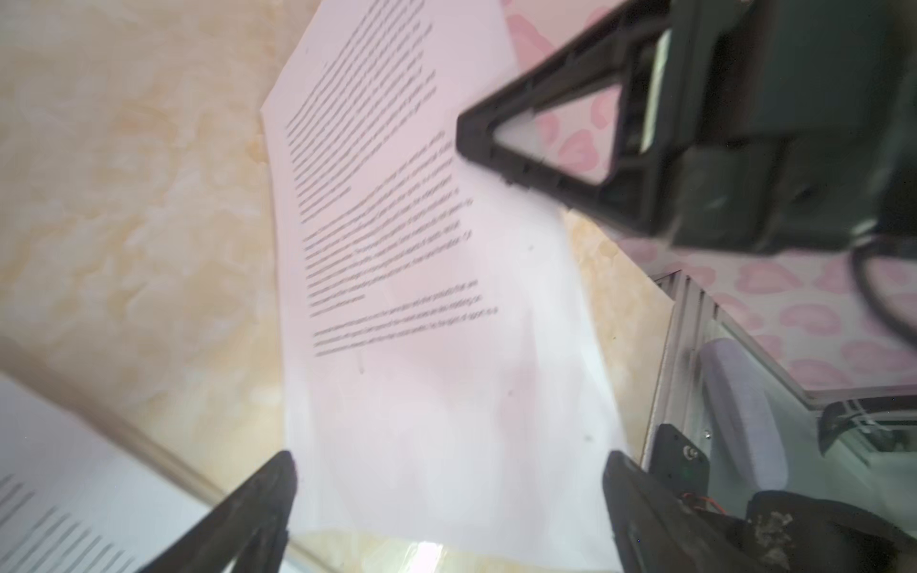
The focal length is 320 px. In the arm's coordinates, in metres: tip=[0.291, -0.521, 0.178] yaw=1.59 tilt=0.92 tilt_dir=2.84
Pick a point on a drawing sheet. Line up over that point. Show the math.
Drawing sheet: pixel (393, 349)
Spot straight below the gripper: (358, 447)
Gap right in the picture ~ 0.001 m
Gap up in the picture ~ 0.049 m
Picture right, in the arm's axes = (cos(yaw), sin(yaw)) = (cos(1.59), sin(1.59)) = (-0.019, 1.000)
Picture up, in the arm's axes = (-sin(yaw), cos(yaw)) = (-1.000, -0.019)
Move = gap right * picture right + gap up * picture up = 0.001 * (-0.019, 1.000) + 0.049 * (-1.000, -0.019) = (-0.049, 0.000) m
New position = tip + move = (0.291, -0.521) + (-0.049, 0.000) = (0.242, -0.521) m
Length of the move = sqrt((-0.049)**2 + 0.000**2) = 0.049 m
Lined up before moving (within 0.02 m)? 0.049 >= 0.02, so no
